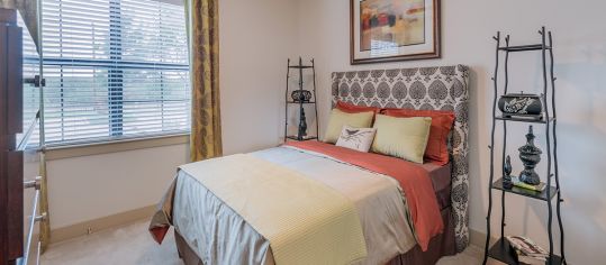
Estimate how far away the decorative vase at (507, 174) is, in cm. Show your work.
Edges: (507, 154), (507, 189)
Physical span ≈ 21.4 cm
Span in the image = 189 − 154 = 35 px
Focal length ≈ 310 px
Distance from the camera = focal length × physical span ÷ span in the image = 310 × 21.4 ÷ 35 = 189.5 cm
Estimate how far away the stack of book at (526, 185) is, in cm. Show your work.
Edges: (511, 179), (545, 187)
Physical span ≈ 21.4 cm
Span in the image = √((545 − 511)² + (187 − 179)²) = 35 px
Distance from the camera = focal length × physical span ÷ span in the image = 310 × 21.4 ÷ 35 = 189.5 cm
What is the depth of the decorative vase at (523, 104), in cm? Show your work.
Edges: (497, 105), (542, 104)
Physical span ≈ 26.5 cm
Span in the image = √((542 − 497)² + (105 − 104)²) = 45 px
Distance from the camera = focal length × physical span ÷ span in the image = 310 × 26.5 ÷ 45 = 182.6 cm
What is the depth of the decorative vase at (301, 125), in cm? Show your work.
Edges: (303, 107), (300, 140)
Physical span ≈ 38.4 cm
Span in the image = √((303 − 300)² + (140 − 107)²) = 33 px
Distance from the camera = focal length × physical span ÷ span in the image = 310 × 38.4 ÷ 33 = 360.7 cm
